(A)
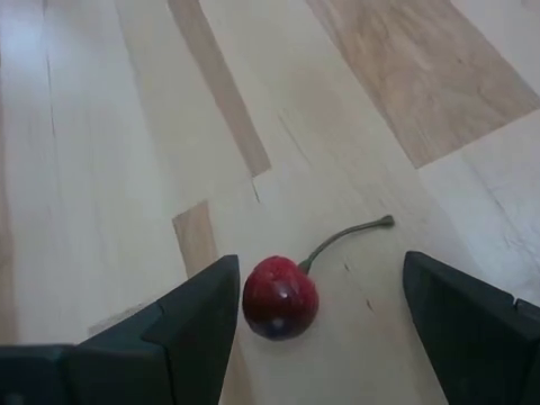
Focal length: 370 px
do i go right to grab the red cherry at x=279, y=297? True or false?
False

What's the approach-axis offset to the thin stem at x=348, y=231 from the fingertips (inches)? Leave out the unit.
0.3

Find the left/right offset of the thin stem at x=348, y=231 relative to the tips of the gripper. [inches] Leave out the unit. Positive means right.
+0.3

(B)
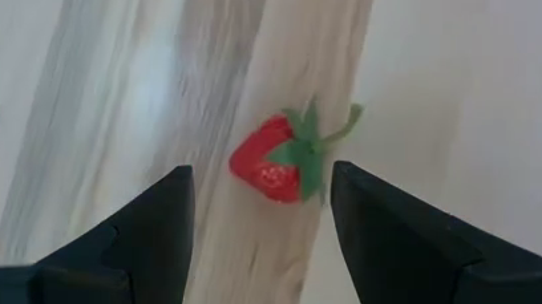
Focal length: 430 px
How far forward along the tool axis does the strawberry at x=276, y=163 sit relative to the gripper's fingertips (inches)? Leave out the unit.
2.1

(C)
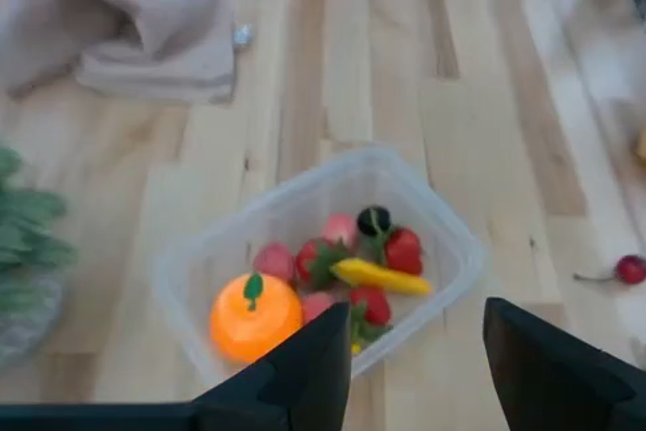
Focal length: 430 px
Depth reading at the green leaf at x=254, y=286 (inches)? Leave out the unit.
9.6

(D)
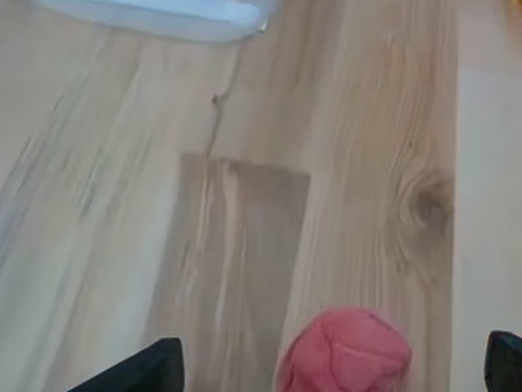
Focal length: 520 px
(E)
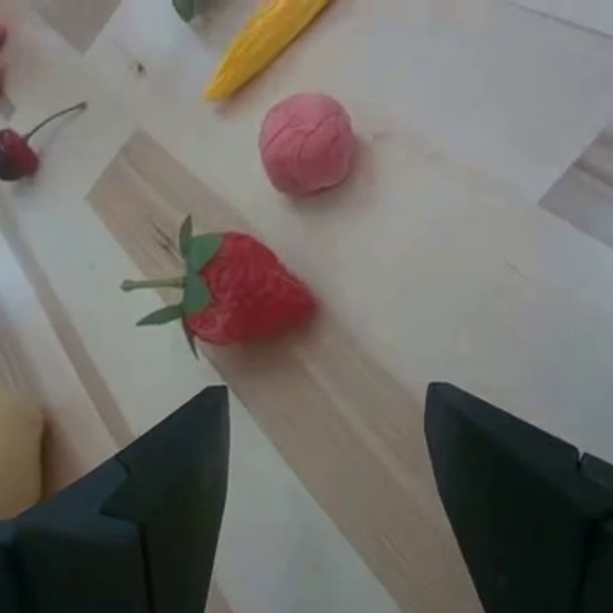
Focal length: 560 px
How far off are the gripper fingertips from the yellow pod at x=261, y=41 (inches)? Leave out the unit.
5.4

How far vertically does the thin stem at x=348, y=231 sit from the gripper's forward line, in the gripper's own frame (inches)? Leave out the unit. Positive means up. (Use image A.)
+0.3

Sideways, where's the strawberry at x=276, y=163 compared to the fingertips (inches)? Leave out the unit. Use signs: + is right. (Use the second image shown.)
+0.4

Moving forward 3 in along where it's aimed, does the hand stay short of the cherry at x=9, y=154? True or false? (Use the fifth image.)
True

